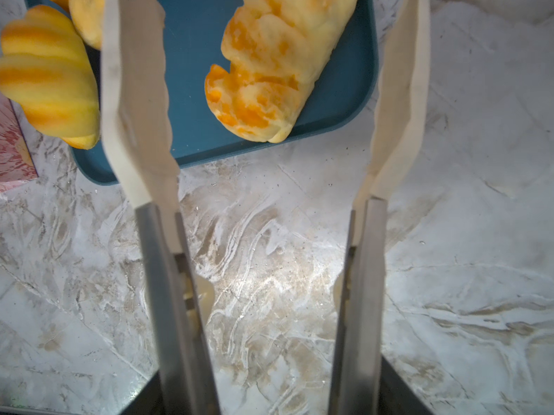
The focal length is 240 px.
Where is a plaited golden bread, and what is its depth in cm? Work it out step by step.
Position in the image: (281, 31)
Edges: (225, 28), (318, 76)
Size in pixels = sqrt((318 - 225)^2 + (76 - 28)^2) = 105 px
Real size ≈ 5.7 cm
Depth = focal length * real size / size in pixels = 240 * 5.7 / 105 = 13.0 cm
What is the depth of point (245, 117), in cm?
13.8
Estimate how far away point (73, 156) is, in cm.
21.8
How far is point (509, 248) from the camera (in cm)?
15.7
